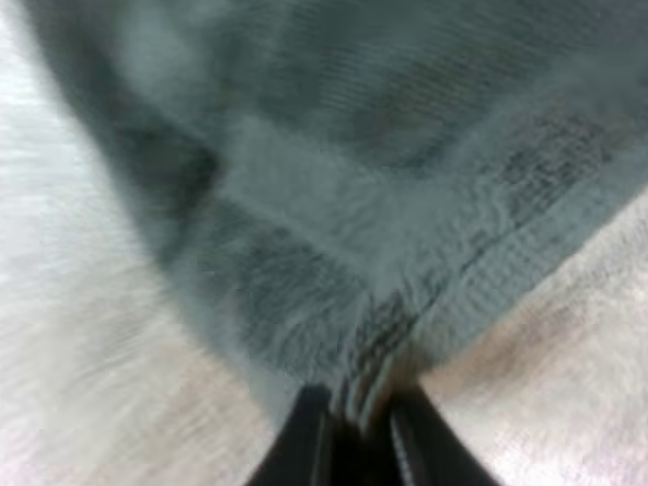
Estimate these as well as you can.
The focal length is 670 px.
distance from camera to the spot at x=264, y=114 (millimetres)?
154 millimetres.
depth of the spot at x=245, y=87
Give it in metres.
0.154 metres.
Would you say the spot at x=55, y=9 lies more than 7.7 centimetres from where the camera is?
Yes.
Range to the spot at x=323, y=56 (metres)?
0.149 metres.
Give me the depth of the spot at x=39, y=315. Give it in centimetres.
26.2 centimetres.
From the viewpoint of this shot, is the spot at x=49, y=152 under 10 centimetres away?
No.
